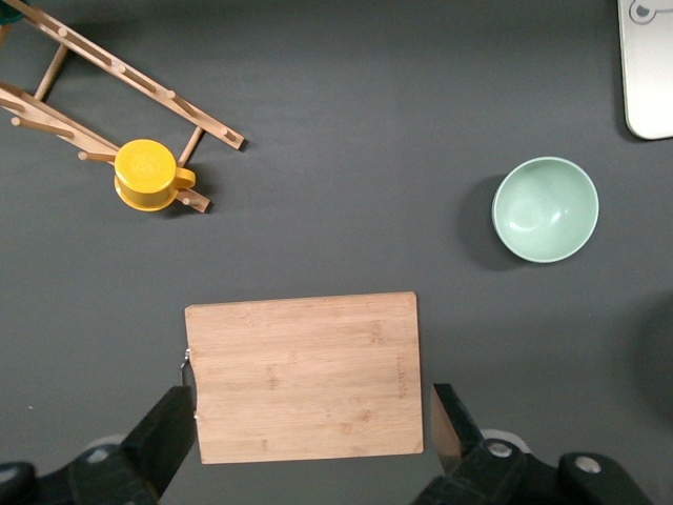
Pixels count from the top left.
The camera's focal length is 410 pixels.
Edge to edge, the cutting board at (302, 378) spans 32.6 cm.
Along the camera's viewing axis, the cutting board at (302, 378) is 58.9 cm out.
